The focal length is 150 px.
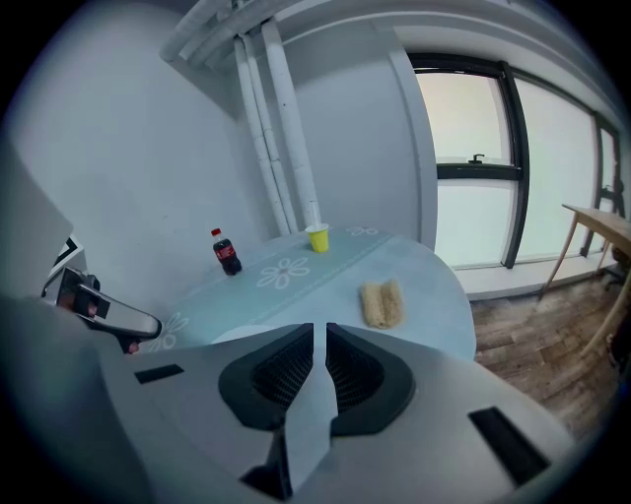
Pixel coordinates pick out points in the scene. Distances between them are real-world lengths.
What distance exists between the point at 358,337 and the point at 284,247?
52.5 centimetres

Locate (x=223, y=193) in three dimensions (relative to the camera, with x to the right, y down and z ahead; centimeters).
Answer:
(-54.8, -34.3, 76.0)

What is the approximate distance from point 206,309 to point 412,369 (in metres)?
0.431

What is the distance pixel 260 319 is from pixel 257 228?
0.864m

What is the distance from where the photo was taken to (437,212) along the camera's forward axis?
0.666m

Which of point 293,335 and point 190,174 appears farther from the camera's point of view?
point 190,174

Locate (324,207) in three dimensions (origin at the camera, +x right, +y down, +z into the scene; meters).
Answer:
(0.048, -0.260, 0.845)

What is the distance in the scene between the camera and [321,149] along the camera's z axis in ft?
2.304

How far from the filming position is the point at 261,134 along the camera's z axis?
0.592 metres

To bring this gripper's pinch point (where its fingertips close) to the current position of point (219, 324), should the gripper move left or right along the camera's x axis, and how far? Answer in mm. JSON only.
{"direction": "left", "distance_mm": 198}

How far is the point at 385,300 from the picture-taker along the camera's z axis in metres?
0.208

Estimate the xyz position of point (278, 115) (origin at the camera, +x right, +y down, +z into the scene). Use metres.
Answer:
(-0.179, -0.643, 0.545)

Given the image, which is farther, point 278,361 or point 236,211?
point 236,211

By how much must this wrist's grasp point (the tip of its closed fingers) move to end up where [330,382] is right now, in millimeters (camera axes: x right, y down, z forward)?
(24, 102, 35)

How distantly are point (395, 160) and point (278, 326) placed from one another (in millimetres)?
858

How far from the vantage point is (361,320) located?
0.706 ft

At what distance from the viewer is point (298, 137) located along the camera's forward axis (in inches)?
22.06

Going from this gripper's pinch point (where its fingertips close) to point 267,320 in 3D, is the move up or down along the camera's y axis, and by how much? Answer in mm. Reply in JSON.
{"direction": "down", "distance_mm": 76}

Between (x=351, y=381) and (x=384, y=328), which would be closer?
(x=351, y=381)

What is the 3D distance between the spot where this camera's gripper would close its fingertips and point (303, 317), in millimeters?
157

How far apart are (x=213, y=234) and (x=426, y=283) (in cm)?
56.8

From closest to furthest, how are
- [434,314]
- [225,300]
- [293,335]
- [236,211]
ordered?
1. [293,335]
2. [434,314]
3. [225,300]
4. [236,211]

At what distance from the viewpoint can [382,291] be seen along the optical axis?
22.8cm

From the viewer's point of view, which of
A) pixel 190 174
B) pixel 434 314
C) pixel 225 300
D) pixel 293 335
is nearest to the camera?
pixel 293 335

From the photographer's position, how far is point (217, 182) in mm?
717

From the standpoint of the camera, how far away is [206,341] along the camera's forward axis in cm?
22.5

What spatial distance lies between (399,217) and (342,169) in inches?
16.15
